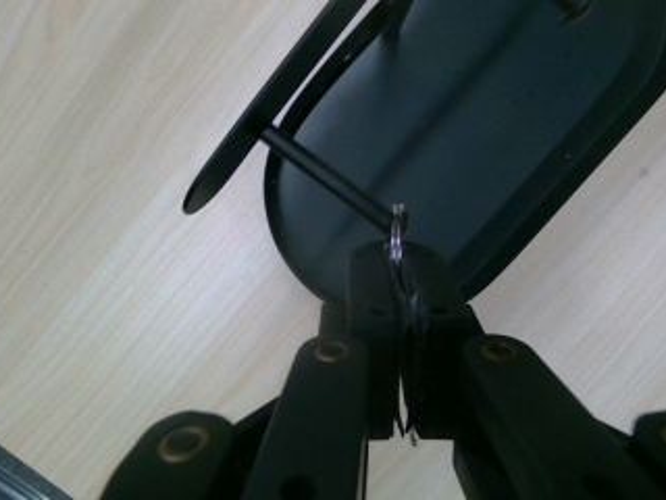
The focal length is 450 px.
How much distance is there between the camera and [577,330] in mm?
288

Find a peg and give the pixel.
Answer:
(323, 178)

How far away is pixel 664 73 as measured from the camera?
270 millimetres

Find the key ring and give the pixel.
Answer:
[398, 221]

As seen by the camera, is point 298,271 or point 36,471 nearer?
point 298,271

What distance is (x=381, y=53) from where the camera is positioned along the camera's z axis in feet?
0.89

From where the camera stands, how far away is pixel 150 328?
0.29m

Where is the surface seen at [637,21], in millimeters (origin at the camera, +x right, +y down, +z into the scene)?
(187, -139, 268)

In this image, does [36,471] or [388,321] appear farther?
[36,471]

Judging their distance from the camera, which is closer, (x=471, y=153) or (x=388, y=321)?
(x=388, y=321)

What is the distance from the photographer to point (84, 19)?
275mm

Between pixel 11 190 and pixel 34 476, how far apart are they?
0.625 ft

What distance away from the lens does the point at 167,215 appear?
0.29 m

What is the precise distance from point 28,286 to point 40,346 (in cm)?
4.0

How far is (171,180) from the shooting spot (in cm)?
28.4

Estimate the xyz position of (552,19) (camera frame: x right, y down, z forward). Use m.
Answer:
(0.133, -0.140, 0.268)

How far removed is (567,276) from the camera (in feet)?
0.94

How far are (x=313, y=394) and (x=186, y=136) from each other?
0.827ft

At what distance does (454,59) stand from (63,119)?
0.24 m
